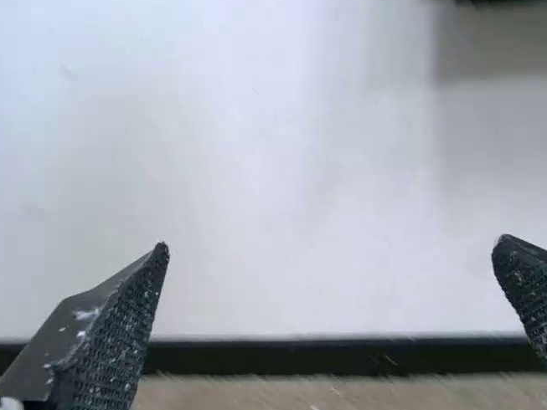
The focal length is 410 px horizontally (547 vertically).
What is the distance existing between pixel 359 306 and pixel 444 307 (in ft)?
0.394

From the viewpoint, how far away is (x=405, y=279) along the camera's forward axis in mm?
555

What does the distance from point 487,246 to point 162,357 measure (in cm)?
48.2

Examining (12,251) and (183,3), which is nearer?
(183,3)

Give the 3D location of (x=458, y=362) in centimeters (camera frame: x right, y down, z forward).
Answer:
(27.4, 17.5, 58.2)

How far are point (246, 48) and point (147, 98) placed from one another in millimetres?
132

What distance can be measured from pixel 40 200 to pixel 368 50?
0.452 metres

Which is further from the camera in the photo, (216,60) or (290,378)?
(290,378)

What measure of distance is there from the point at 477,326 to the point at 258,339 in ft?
1.050

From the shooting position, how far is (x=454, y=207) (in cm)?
51.6

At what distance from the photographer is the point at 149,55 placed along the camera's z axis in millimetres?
490

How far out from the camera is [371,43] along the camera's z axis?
18.20 inches

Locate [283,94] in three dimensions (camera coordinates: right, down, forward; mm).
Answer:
(13, -99, 489)

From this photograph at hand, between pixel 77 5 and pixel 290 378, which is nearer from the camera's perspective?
pixel 77 5

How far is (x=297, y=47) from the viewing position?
1.546ft

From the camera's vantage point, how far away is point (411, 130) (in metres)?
0.489

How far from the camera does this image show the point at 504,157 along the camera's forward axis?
1.604 ft

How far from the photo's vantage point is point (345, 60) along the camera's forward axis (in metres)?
0.471

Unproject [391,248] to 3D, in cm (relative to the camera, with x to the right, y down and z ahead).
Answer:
(16.0, 4.4, 54.1)

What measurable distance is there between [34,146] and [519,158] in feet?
2.012

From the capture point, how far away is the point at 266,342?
603mm
